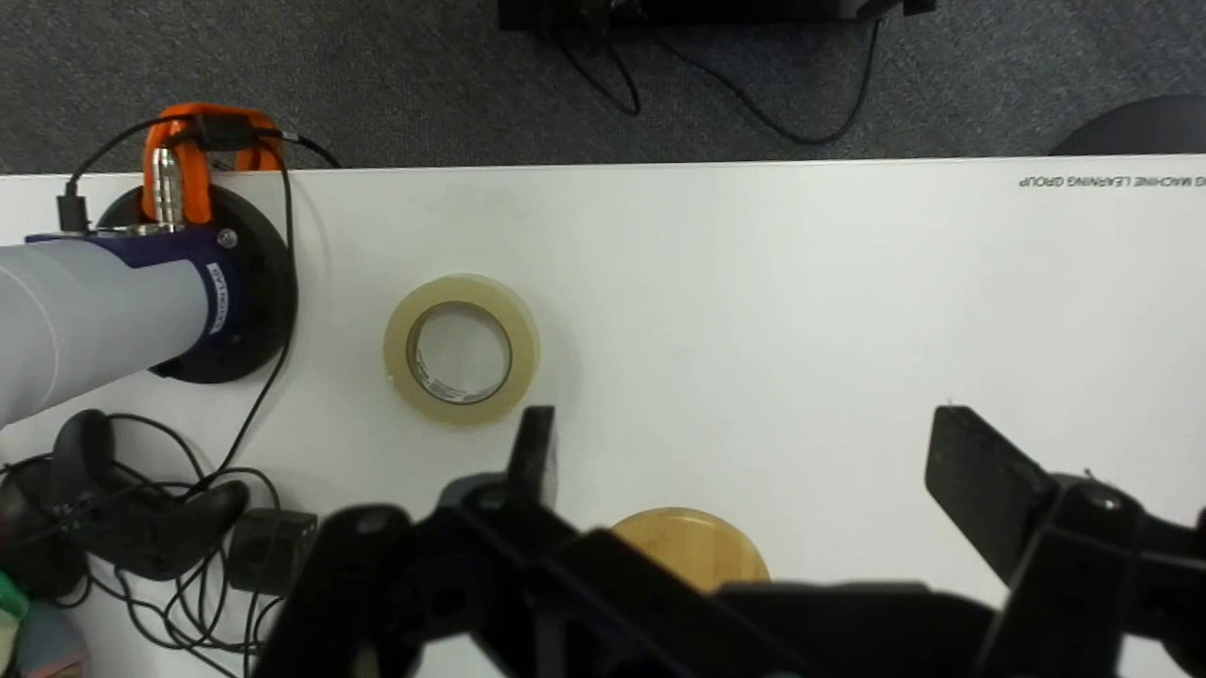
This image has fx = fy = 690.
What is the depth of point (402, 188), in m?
0.51
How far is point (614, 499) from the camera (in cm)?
56.5
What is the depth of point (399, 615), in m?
0.11
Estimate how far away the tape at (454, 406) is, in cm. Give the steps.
Real size ≈ 11.9 cm
Opposite edges: (383, 349), (538, 349)
Size in pixels = 538 - 383 = 155 px
Distance = focal length * real size / size in pixels = 690 * 11.9 / 155 = 53.0 cm
